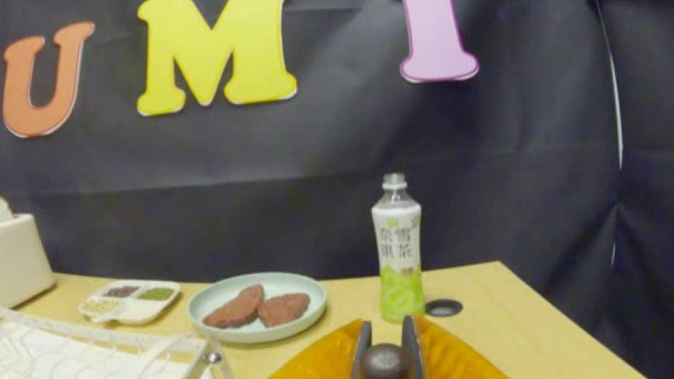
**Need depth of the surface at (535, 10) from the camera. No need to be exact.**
Approximately 67 centimetres

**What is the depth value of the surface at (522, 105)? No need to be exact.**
Approximately 70 centimetres

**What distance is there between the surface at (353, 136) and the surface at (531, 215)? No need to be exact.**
Approximately 42 centimetres

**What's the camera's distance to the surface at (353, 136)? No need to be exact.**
Approximately 71 centimetres

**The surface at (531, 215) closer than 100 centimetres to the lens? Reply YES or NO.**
YES

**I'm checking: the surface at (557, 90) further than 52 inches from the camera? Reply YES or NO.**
NO

